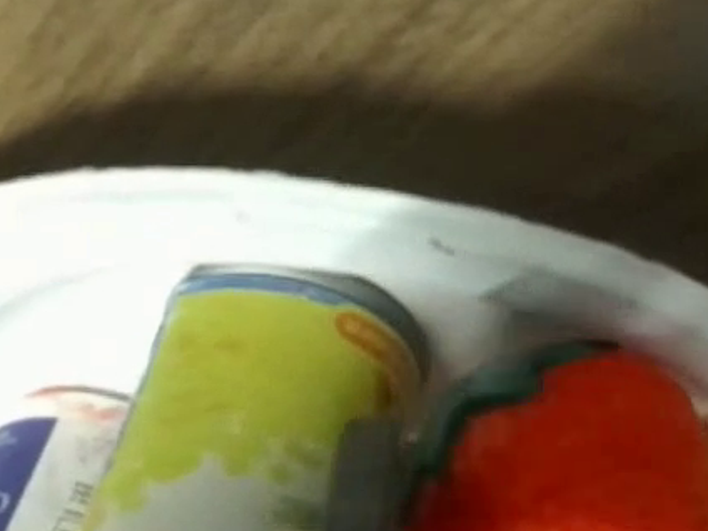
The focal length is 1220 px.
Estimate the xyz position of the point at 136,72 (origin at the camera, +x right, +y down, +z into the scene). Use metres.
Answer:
(-0.030, -0.027, 0.175)

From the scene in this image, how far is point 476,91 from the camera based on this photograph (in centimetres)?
16.4

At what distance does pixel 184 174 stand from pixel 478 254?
0.038 meters

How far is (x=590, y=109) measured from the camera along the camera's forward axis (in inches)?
6.38

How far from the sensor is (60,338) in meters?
0.220

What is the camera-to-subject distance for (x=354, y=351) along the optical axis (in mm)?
178

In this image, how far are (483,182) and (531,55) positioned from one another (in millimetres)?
24

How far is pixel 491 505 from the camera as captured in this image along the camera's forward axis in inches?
6.10

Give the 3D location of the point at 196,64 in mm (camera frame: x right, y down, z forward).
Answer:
(-21, -27, 172)

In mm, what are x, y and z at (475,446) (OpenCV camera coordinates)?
(16, 24, 160)

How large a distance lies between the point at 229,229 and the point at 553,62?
0.047 meters

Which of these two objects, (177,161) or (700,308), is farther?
(177,161)

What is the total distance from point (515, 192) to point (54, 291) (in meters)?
0.079

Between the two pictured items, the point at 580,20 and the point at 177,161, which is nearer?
the point at 580,20

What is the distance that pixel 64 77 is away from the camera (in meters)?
0.179

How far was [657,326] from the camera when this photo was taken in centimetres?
15.6

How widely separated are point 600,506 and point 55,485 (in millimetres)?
99

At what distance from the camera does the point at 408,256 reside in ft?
0.512

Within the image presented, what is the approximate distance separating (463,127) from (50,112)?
0.201 feet

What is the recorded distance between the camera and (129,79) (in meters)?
0.176
